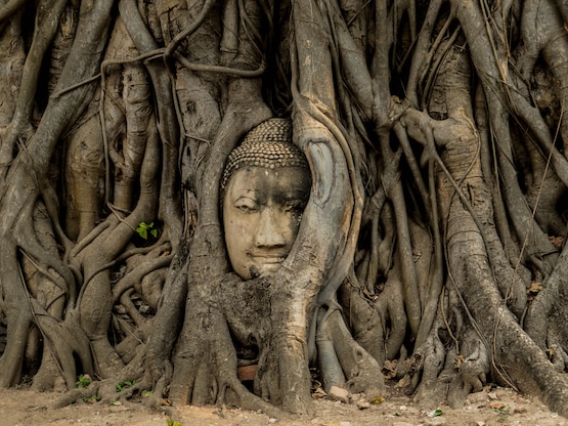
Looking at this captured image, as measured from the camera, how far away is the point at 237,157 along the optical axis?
29.9ft

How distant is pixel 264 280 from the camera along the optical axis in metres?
8.29

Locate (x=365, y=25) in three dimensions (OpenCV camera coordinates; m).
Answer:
(0.63, -1.45, 10.32)

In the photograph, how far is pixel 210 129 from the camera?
32.5ft

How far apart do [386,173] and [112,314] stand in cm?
232

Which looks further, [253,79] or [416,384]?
[253,79]

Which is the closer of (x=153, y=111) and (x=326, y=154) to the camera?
(x=326, y=154)

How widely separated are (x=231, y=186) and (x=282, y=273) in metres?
1.02

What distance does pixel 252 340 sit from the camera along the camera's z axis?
27.2 ft

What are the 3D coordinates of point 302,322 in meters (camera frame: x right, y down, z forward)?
(0.11, 0.65, 7.94)

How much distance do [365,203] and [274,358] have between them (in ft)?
7.38

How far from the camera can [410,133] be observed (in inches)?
381

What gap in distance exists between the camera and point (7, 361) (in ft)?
30.1

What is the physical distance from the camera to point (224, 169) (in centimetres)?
923

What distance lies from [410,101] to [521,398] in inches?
123

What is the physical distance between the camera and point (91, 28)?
10.8m

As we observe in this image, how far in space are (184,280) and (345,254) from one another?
3.75ft

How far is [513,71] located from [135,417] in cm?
384

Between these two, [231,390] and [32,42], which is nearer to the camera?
[231,390]

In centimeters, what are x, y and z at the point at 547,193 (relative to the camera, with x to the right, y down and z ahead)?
(184, -14, 936)

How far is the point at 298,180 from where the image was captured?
878 cm
